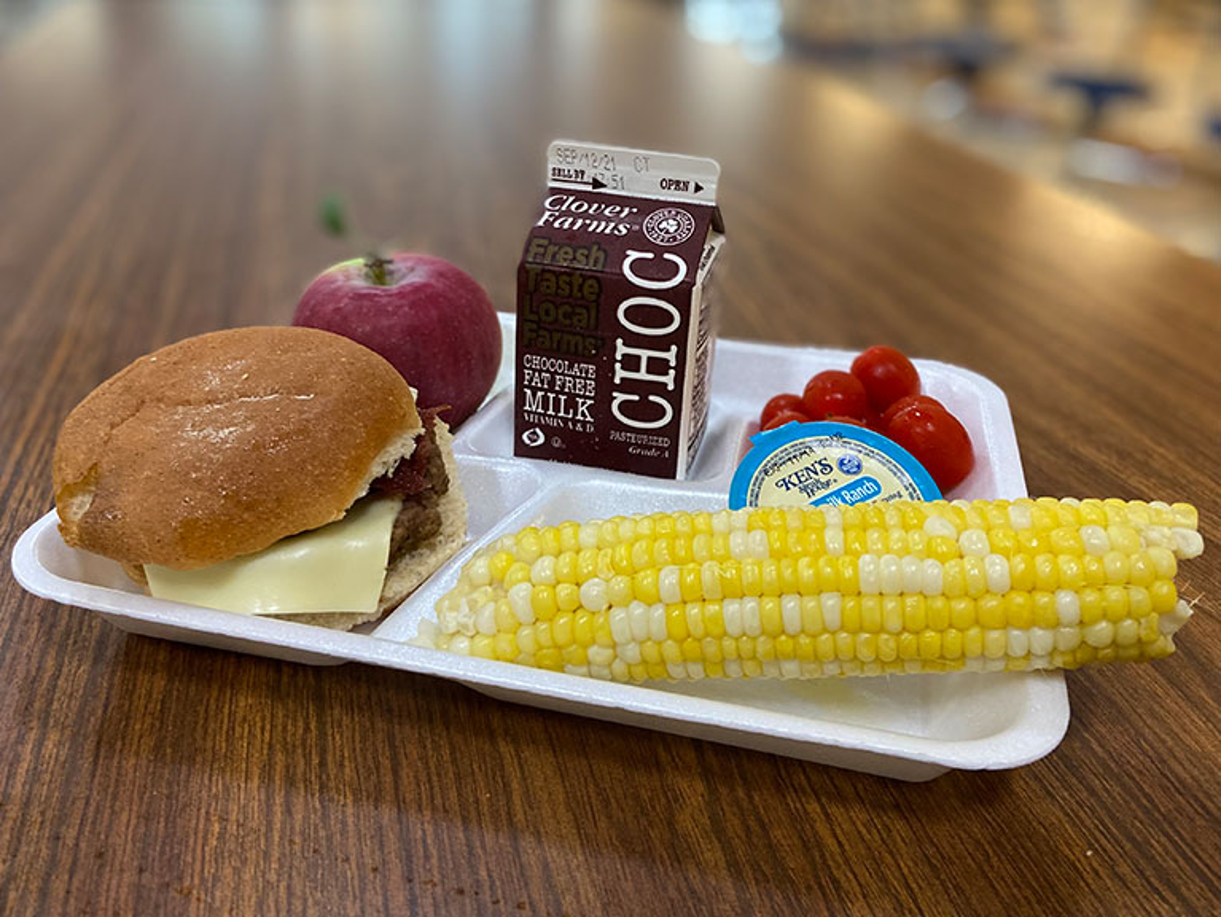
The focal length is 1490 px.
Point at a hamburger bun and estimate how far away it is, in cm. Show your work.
Location: (237, 451)
Edges: (53, 473), (441, 425)
Span in the image = √((441 - 53)² + (473 - 425)²) = 391 px
True span ≈ 9.4 cm
Depth = focal length · true span / span in the image = 1490 · 9.4 / 391 = 35.8 cm
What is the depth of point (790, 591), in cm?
33.3
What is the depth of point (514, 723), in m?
0.345
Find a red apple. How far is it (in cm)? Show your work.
Location: (414, 323)
Edges: (322, 273), (495, 371)
Span in the image = √((495 - 322)² + (371 - 273)²) = 199 px
True span ≈ 6.0 cm
Depth = focal length · true span / span in the image = 1490 · 6.0 / 199 = 44.9 cm
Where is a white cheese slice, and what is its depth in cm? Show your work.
Location: (295, 569)
Edges: (158, 597), (387, 550)
Span in the image = √((387 - 158)² + (597 - 550)²) = 234 px
True span ≈ 5.7 cm
Depth = focal length · true span / span in the image = 1490 · 5.7 / 234 = 36.3 cm
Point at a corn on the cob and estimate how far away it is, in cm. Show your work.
Location: (827, 588)
Edges: (438, 607), (1202, 550)
Span in the image = √((1202 - 438)² + (607 - 550)²) = 766 px
True span ≈ 17.3 cm
Depth = focal length · true span / span in the image = 1490 · 17.3 / 766 = 33.7 cm
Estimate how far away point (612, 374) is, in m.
0.432
